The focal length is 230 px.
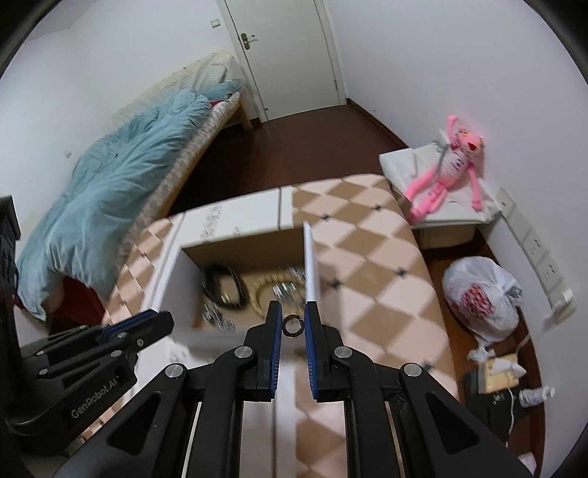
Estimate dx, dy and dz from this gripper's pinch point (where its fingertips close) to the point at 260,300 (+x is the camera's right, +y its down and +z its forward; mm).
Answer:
(-41, 27, 150)

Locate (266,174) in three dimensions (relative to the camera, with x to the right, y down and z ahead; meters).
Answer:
(-0.159, -0.477, 1.368)

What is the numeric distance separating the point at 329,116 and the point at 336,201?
1.911 meters

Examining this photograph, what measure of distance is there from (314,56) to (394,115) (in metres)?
1.202

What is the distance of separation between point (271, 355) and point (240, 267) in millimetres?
244

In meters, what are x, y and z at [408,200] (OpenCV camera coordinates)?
(0.272, -0.116, 0.475)

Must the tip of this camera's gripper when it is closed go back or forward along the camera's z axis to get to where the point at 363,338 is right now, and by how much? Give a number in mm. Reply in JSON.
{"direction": "forward", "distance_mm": 90}

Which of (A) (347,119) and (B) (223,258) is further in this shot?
(A) (347,119)

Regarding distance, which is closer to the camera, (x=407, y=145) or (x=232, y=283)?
(x=232, y=283)

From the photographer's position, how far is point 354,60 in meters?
1.289

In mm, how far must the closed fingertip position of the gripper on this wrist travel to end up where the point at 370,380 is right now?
75

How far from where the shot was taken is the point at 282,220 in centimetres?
36.7

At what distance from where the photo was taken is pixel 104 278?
389mm

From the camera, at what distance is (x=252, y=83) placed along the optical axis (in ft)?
5.830

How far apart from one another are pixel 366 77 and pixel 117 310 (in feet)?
6.196

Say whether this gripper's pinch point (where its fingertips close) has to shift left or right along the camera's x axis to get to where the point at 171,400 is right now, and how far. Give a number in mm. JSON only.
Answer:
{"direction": "left", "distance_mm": 35}

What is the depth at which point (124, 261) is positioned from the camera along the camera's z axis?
1.588 feet

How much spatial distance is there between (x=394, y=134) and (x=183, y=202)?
148.6cm

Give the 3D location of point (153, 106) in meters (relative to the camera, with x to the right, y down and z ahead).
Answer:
(-1.413, -1.468, 1.645)

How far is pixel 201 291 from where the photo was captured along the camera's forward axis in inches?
12.23

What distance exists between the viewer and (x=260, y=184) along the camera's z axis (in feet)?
4.303

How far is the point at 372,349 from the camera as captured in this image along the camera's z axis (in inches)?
8.23

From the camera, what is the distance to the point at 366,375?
6.1 centimetres

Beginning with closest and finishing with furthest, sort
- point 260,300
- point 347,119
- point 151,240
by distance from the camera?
point 260,300
point 151,240
point 347,119

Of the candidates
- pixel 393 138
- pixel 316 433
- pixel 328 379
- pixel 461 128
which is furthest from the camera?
pixel 393 138

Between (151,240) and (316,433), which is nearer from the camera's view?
(316,433)

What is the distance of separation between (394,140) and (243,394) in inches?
61.89
